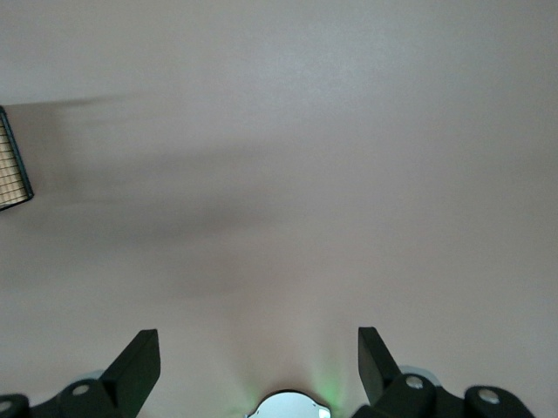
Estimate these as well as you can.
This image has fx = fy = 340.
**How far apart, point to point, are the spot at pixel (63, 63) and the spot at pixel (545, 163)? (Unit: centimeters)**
84.1 cm.

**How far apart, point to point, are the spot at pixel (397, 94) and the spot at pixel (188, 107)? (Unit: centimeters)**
34.8 cm.

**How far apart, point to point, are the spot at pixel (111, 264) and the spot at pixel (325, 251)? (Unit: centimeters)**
40.8 cm.

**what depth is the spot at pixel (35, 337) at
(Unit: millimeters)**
679 mm.

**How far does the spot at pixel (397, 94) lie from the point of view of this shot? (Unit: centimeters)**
56.2 cm.

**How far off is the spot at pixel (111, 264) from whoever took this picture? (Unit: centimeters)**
63.7 cm.

